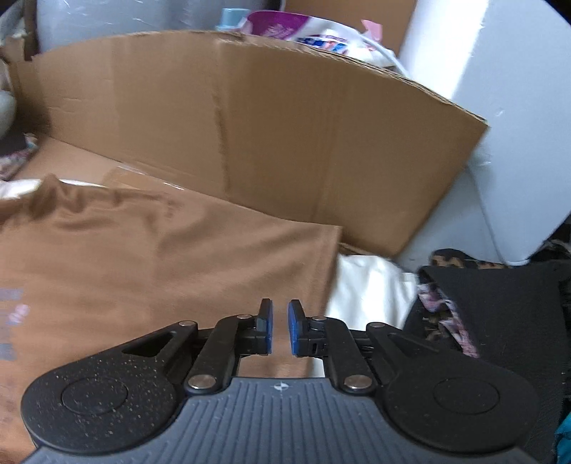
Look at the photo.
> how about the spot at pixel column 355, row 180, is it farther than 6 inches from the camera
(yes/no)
yes
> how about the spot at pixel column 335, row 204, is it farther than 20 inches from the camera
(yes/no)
no
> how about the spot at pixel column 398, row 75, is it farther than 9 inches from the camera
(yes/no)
no
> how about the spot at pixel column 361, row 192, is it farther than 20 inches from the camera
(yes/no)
no
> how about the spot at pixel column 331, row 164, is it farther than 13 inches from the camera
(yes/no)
no
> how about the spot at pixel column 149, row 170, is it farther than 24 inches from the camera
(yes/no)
no
